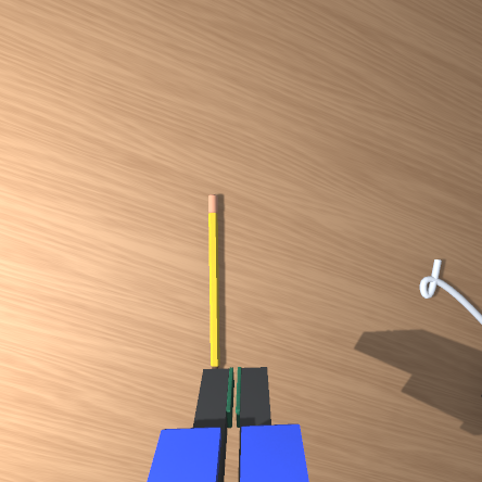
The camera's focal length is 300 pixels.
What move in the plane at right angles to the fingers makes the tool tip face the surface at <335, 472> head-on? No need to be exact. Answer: 3 inches right; 6 inches down.
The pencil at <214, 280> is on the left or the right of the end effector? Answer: Left.
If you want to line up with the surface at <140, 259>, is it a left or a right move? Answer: Left.
